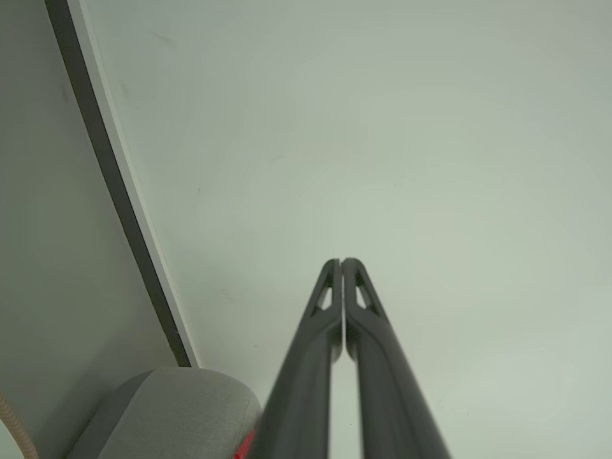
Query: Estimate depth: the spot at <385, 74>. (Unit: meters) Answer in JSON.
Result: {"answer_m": 0.533}
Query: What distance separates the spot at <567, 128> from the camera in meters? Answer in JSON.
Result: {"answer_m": 0.525}
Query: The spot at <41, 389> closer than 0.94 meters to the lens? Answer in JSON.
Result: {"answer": true}
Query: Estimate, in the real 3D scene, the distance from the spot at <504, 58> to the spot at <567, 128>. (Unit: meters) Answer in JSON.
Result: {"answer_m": 0.183}
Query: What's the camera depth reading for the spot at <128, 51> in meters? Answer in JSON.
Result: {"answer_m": 0.567}
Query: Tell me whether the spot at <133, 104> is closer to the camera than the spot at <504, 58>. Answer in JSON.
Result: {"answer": false}
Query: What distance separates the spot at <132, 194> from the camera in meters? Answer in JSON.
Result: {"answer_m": 0.687}
